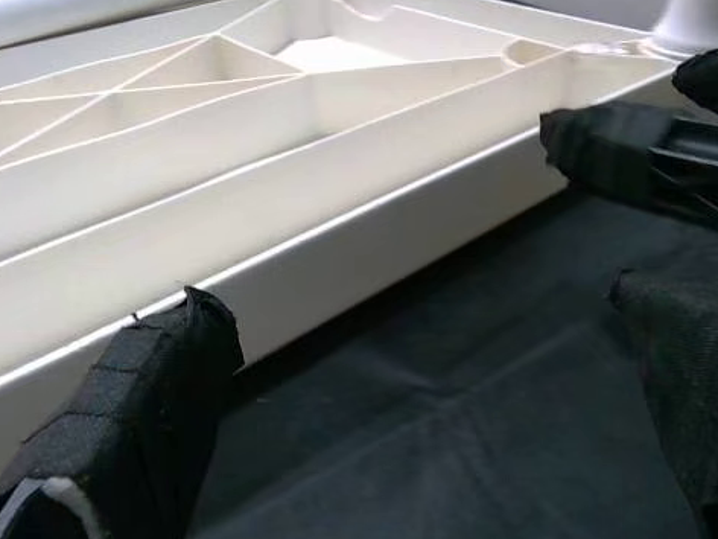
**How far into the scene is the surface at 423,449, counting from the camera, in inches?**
About 6.5 inches

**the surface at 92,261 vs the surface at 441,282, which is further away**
The surface at 441,282

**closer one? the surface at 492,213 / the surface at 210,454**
The surface at 210,454

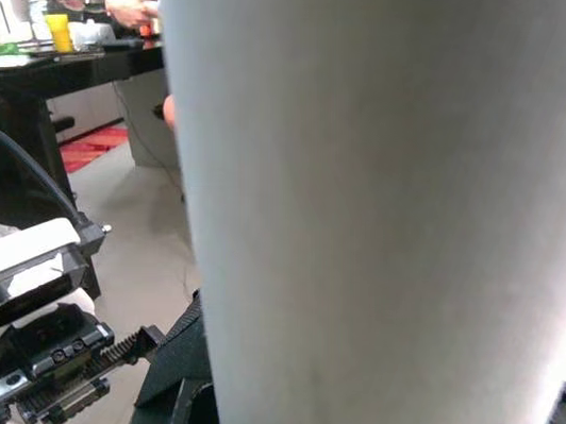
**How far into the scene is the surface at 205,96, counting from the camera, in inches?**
About 1.8 inches

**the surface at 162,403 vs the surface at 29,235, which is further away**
The surface at 29,235

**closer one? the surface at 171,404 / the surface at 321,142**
The surface at 321,142

